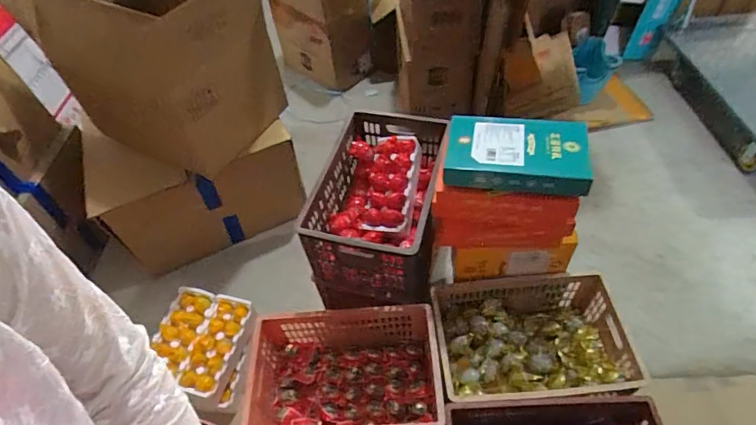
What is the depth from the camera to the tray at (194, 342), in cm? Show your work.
Opposite edges: (230, 296), (185, 390)
Physical size across the line of sight: about 30.6 cm
Apparent size = sqrt((230 - 185)^2 + (390 - 296)^2) = 104 px
Focal length: about 450 px
Distance = focal length * physical size / apparent size = 450 * 30.6 / 104 = 132.4 cm
